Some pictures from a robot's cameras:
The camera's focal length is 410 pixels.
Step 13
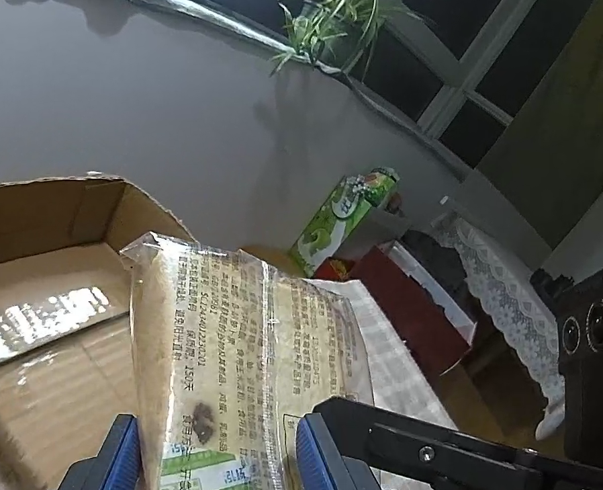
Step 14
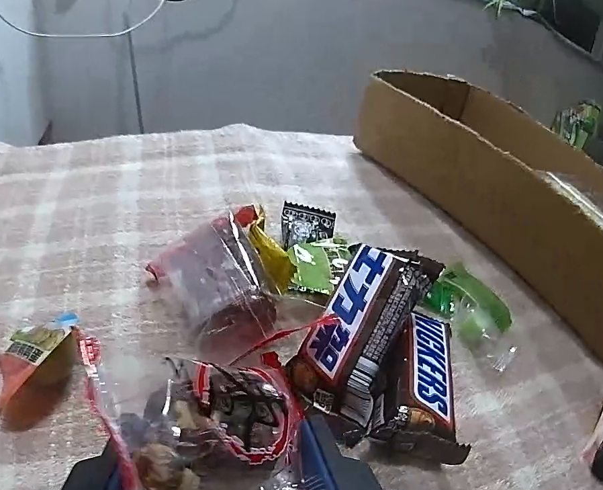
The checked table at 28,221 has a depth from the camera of 189mm.
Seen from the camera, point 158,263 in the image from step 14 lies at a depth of 171mm.
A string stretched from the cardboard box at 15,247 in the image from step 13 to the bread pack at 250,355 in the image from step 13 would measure 206mm.
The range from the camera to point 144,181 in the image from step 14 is 233mm.
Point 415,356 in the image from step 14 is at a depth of 145mm.
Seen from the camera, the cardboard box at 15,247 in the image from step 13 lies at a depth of 234mm.
